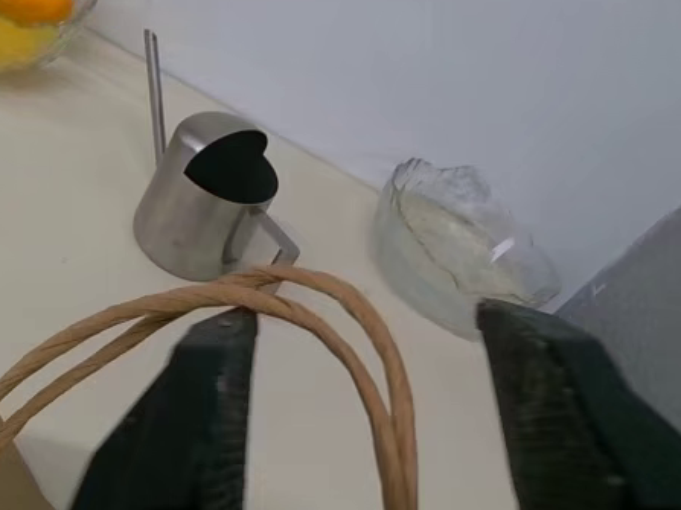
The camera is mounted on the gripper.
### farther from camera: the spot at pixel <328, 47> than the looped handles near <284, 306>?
Yes

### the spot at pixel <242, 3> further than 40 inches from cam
No

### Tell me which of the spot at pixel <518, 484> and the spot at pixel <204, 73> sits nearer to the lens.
Looks like the spot at pixel <518, 484>.

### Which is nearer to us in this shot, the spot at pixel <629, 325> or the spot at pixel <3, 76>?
The spot at pixel <3, 76> is nearer the lens.

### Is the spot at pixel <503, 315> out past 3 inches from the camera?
Yes

